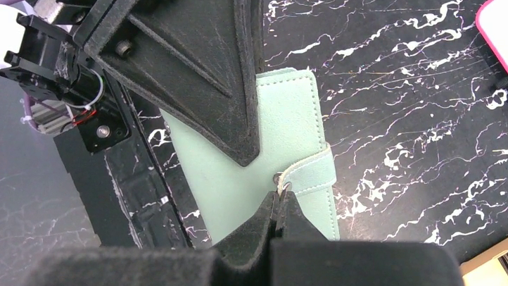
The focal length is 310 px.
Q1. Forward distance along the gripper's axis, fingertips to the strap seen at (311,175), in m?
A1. Roughly 0.014 m ahead of the tips.

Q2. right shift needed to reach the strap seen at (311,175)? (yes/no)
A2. yes

